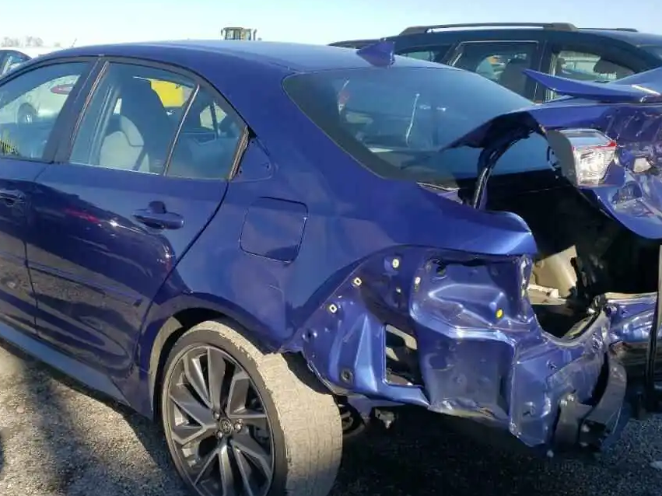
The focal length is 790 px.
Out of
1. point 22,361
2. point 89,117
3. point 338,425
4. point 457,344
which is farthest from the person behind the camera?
point 22,361

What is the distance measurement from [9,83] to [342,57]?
1.81m

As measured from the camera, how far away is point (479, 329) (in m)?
2.17

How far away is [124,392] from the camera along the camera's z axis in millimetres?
3095

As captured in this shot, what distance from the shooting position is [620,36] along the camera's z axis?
19.4 feet

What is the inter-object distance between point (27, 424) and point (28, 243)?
81cm

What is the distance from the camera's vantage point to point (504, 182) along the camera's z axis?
2655 millimetres

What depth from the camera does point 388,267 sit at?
2176 mm

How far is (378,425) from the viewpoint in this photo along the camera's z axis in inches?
136

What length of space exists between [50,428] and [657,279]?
255 centimetres

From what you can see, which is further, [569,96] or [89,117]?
[89,117]

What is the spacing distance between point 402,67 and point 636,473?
1.90 meters

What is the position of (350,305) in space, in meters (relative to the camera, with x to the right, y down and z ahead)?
(0.06, 0.17, 2.27)

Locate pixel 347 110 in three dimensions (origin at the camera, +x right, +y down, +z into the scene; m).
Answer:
(0.05, -0.47, 2.71)

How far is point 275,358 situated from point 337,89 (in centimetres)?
98

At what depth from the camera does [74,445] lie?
3278mm

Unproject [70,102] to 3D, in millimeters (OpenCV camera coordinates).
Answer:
(-1130, -632, 3399)

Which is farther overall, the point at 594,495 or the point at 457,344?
the point at 594,495

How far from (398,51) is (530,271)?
4996mm

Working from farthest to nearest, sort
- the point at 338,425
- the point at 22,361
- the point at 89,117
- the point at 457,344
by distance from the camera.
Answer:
the point at 22,361 → the point at 89,117 → the point at 338,425 → the point at 457,344

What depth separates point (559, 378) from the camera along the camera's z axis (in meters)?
2.30

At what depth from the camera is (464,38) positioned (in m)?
6.68
